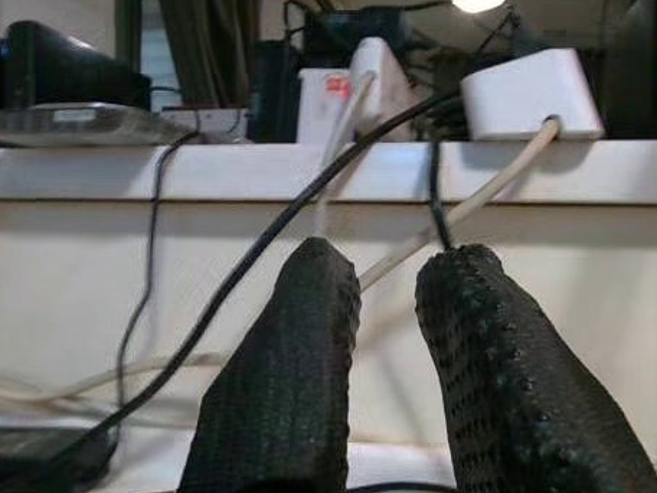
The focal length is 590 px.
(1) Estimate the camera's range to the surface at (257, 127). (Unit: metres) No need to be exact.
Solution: 0.44
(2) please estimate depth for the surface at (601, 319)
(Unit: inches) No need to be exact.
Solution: 14
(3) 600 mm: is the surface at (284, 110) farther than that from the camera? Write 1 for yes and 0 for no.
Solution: 0
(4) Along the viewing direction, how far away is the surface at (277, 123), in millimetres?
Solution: 440
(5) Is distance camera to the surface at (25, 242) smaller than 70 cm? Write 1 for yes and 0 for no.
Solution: 1
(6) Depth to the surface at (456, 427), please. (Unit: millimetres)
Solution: 81
